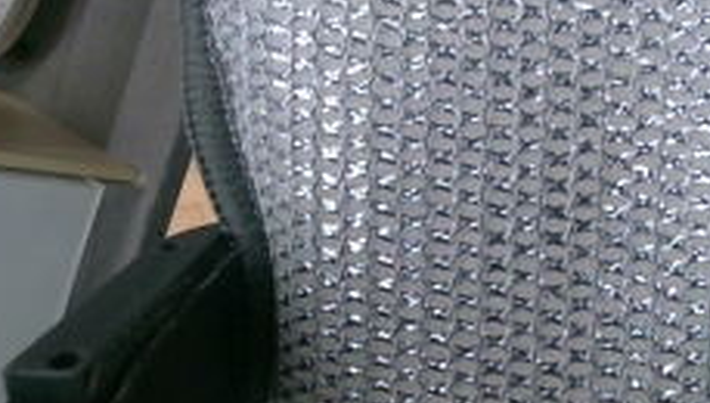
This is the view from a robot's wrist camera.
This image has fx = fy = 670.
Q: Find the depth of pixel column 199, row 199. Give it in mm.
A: Pixel column 199, row 199 sits about 345 millimetres away.
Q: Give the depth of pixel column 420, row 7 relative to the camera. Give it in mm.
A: Approximately 74 millimetres.
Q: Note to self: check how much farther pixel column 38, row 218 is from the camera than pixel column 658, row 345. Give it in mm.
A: The gap is 1178 millimetres.
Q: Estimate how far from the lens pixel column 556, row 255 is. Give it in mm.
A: Maybe 75 millimetres.
